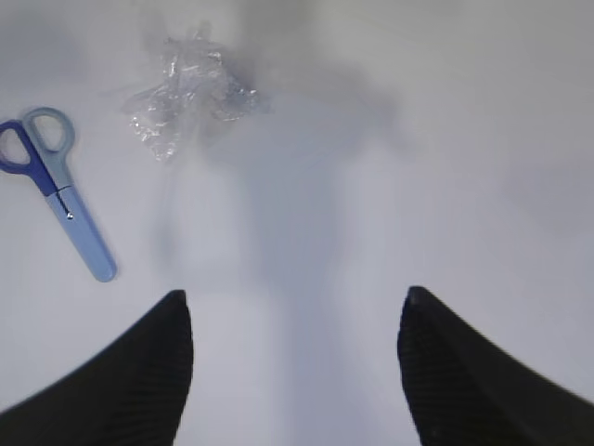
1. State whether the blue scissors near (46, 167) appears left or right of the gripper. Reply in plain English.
With the gripper as reference, the blue scissors near (46, 167) sits to the left.
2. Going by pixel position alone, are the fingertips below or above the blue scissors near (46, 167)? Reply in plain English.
The fingertips appear below the blue scissors near (46, 167) in the picture.
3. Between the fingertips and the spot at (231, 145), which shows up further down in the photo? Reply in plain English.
The fingertips are further down in the photo.
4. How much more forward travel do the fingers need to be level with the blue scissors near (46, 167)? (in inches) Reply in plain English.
The approach depth from the fingertips to the blue scissors near (46, 167) is about 7.6 inches.
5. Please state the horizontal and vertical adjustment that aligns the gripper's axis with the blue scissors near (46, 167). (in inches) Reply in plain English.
Aligning the claw with the blue scissors near (46, 167) in the gripper frame takes 6.4 inches to the left and 1.2 inches down.
